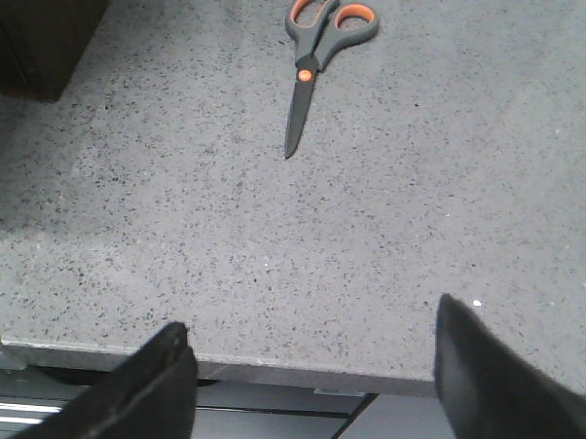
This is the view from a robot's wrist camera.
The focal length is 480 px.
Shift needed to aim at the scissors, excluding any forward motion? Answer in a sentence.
The lateral and vertical move bringing the gripper in line with the scissors is 0.5 cm right and 7.3 cm up.
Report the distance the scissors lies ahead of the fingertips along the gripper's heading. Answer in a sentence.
Along where the gripper points, the separation between its tips and the scissors is 33.5 cm.
